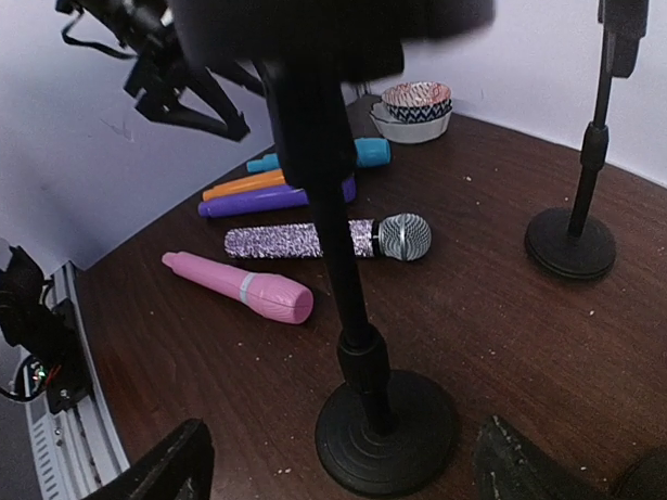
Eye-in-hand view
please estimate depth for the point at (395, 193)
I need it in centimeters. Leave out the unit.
48.5
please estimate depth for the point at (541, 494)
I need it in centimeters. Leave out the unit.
5.3
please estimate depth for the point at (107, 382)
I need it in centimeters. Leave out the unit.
35.1
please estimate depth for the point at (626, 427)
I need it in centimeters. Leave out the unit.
20.8
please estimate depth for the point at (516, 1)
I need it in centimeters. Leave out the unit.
42.9
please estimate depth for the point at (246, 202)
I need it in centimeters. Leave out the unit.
50.0
